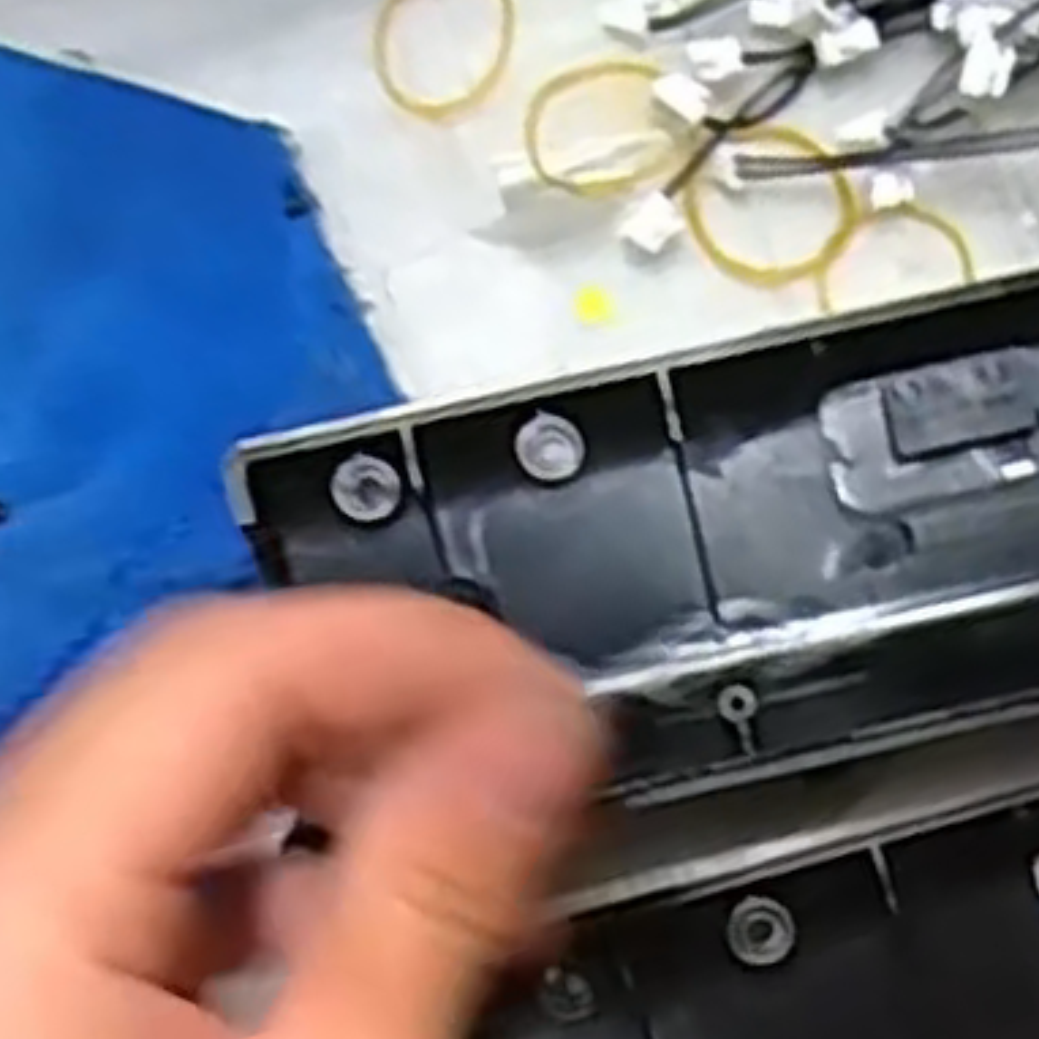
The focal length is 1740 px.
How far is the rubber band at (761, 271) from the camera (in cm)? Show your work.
Endpoints: (706, 259), (830, 151)
True size ≈ 3.0 cm
Apparent size = sqrt((830 - 706)^2 + (259 - 151)^2) = 164 px
Depth = focal length * true size / apparent size = 1740 * 3.0 / 164 = 31.8 cm
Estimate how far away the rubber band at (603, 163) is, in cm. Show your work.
Endpoints: (522, 144), (676, 144)
True size ≈ 2.8 cm
Apparent size = 676 - 522 = 154 px
Depth = focal length * true size / apparent size = 1740 * 2.8 / 154 = 31.6 cm
